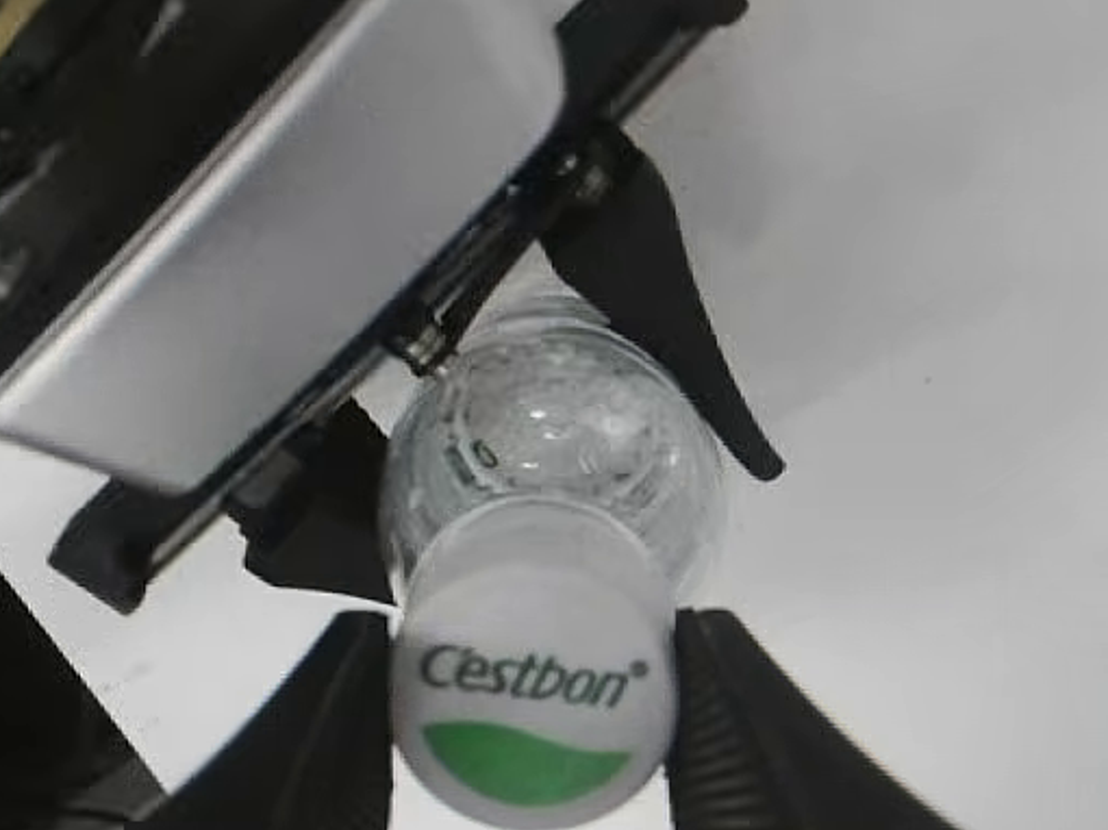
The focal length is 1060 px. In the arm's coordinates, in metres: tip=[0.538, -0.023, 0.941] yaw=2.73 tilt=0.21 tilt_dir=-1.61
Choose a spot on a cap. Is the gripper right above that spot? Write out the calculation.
Cap: pixel (531, 715)
Spot straight below the gripper: (536, 692)
Offset right in the picture: about 0.000 m
Offset up in the picture: about 0.002 m
Picture right, in the arm's axes = (cos(yaw), sin(yaw)) = (cos(2.73), sin(2.73)) = (-0.916, 0.400)
Picture up, in the arm's axes = (-sin(yaw), cos(yaw)) = (-0.400, -0.916)
Move = offset right * picture right + offset up * picture up = 0.000 * (-0.916, 0.400) + 0.002 * (-0.400, -0.916) = (-0.001, -0.002) m
Target = tip + move = (0.538, -0.023) + (-0.001, -0.002) = (0.537, -0.025) m
Length of the move = sqrt((-0.001)^2 + (-0.002)^2) = 0.002 m
Lined up (within 0.02 m)? 0.002 < 0.02, so yes
